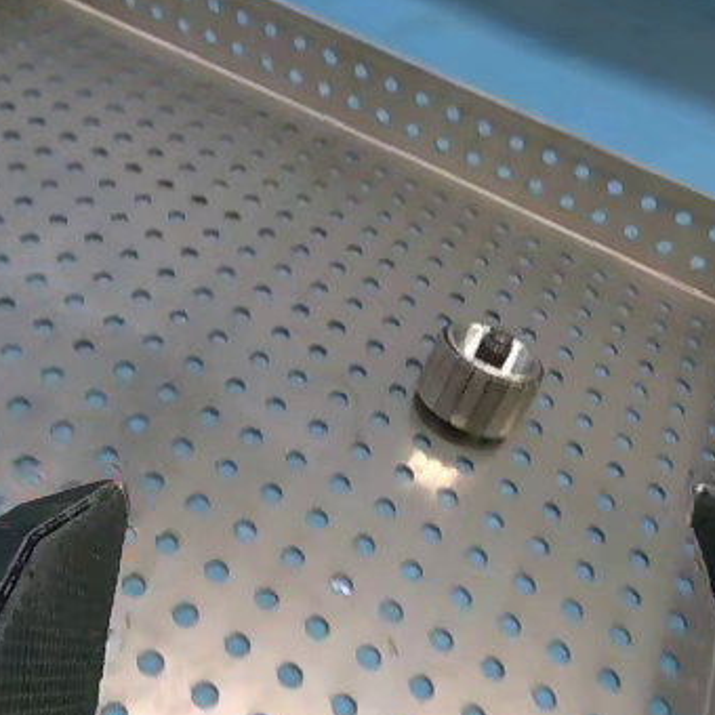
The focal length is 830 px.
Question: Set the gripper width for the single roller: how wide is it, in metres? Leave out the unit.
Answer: 0.034

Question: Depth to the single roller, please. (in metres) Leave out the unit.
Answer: 0.248

